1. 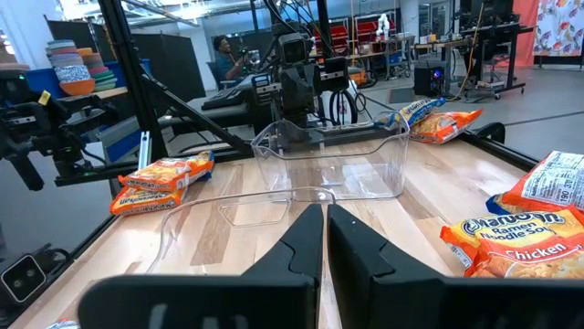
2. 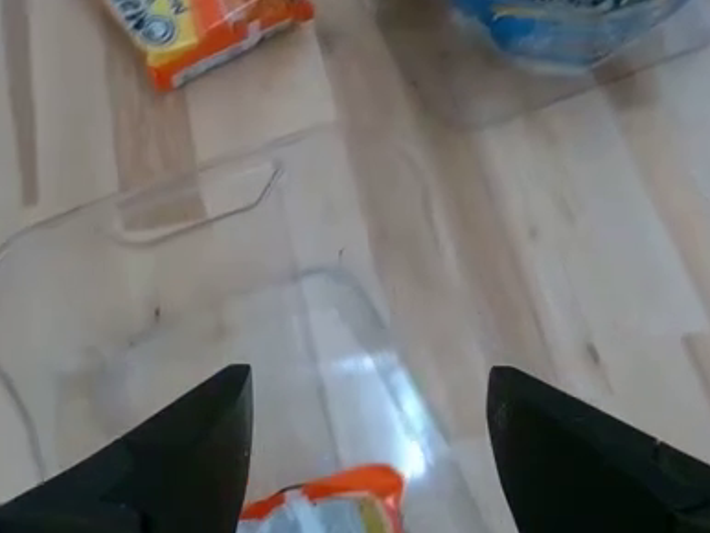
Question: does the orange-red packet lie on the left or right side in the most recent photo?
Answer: left

